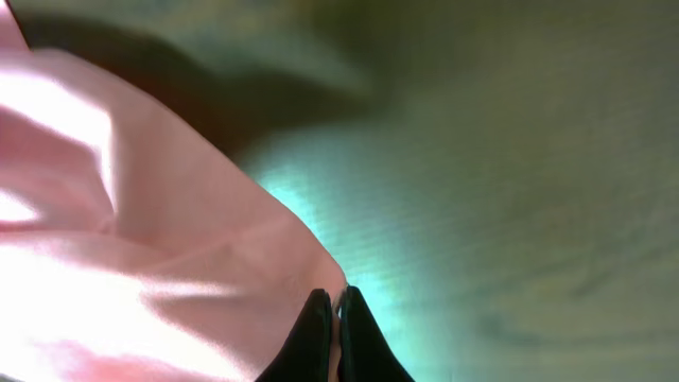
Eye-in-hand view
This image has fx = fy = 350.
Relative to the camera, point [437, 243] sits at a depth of 18.4 cm.
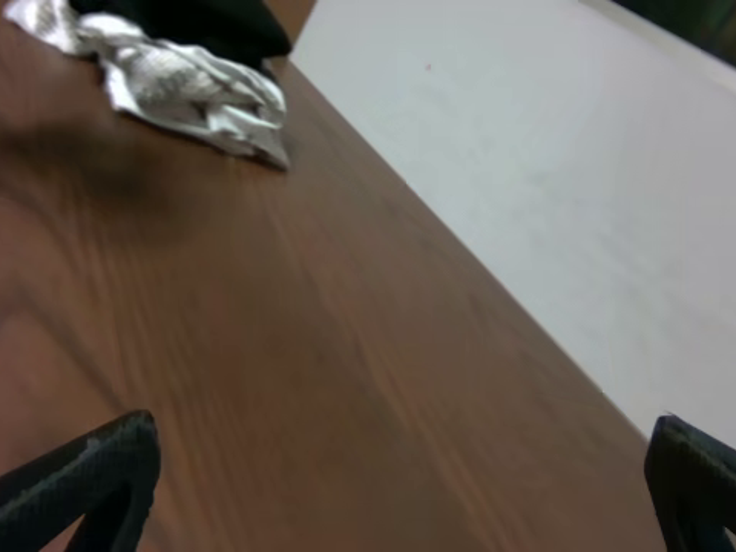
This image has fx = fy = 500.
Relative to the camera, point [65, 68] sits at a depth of 51.4 cm.
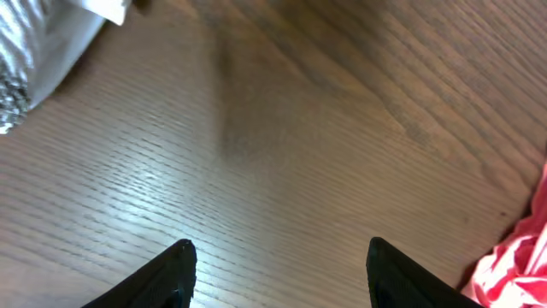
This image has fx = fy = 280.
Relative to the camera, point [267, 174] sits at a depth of 19.0 cm.
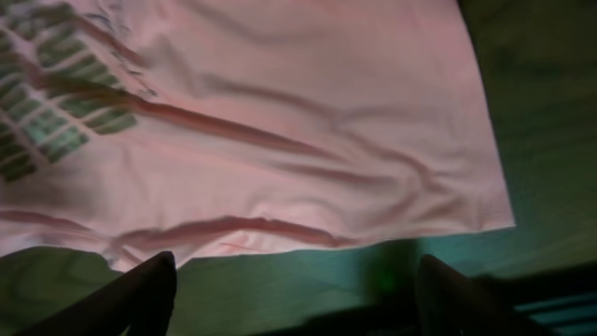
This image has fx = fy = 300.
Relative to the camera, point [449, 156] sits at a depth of 22.5 cm.
